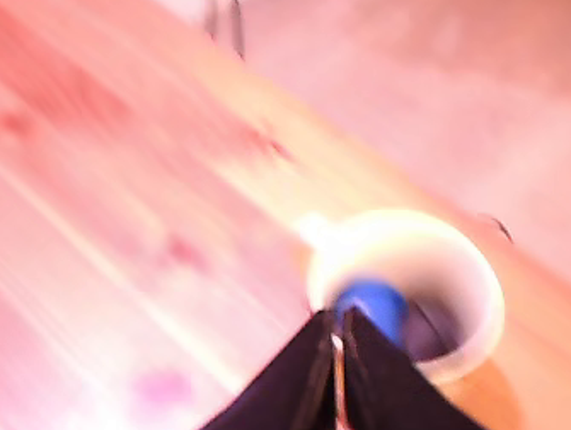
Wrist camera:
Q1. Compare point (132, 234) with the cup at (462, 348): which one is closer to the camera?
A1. The cup at (462, 348)

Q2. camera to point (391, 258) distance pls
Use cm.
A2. 36.8 centimetres

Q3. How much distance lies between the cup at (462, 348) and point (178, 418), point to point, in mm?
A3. 145 millimetres

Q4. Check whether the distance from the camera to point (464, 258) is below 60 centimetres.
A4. Yes

